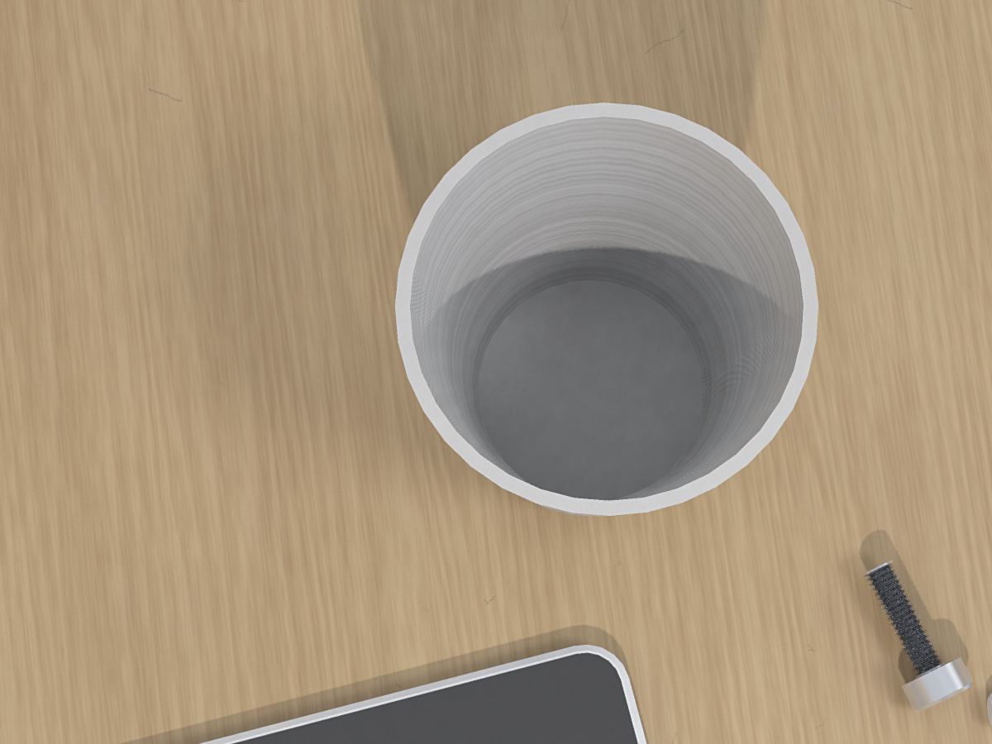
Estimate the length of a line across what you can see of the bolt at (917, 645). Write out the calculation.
Physical size ≈ 3.4 cm
Opposite edges: (878, 566), (945, 700)
Size in pixels = √((945 - 878)² + (700 - 566)²) = 150 px
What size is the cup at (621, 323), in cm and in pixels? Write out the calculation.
Physical size ≈ 8.5 cm
Opposite edges: (458, 161), (754, 456)
Size in pixels = √((754 - 458)² + (456 - 161)²) = 418 px
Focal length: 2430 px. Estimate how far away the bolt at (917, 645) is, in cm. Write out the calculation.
Depth = focal length × physical size / size in pixels = 2430 × 3.4 / 150 = 55.1 cm
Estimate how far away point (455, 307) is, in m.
0.539
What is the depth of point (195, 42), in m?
0.601
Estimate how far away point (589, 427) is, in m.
0.578
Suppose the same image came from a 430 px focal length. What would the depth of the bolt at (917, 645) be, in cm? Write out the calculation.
Depth = focal length × physical size / size in pixels = 430 × 3.4 / 150 = 9.7 cm
